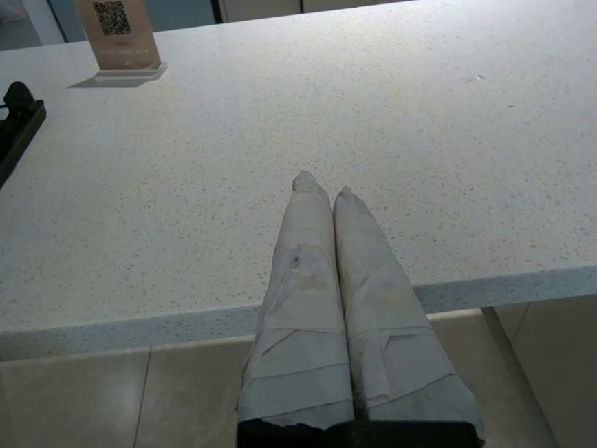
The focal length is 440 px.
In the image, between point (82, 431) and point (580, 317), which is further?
point (82, 431)

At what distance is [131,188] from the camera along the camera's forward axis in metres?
0.437

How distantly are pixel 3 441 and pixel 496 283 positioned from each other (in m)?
1.362

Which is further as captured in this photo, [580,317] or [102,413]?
[102,413]

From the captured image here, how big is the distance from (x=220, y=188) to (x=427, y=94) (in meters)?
0.269

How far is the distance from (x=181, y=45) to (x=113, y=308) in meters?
0.502

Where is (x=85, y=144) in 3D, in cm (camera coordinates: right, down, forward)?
(-24.4, -9.1, 50.7)

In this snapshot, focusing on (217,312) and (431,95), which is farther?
(431,95)

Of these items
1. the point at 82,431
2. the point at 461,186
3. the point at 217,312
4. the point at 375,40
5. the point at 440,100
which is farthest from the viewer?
the point at 82,431

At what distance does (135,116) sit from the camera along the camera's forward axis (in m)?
0.544

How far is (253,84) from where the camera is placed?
576mm

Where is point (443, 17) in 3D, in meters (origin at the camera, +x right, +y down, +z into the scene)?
(0.221, -0.314, 0.682)

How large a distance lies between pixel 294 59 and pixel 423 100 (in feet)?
0.671

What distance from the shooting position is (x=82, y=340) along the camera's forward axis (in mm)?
331

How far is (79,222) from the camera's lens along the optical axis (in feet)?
1.334

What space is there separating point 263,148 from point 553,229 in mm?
278

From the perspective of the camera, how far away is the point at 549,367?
3.185 ft

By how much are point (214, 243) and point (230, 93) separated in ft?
0.877

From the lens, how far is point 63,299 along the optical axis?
341mm

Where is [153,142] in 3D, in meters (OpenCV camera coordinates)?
(-0.162, -0.091, 0.496)

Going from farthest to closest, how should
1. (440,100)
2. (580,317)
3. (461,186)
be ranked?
(580,317)
(440,100)
(461,186)

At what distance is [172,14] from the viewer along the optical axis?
5.831 feet

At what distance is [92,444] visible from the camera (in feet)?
3.725
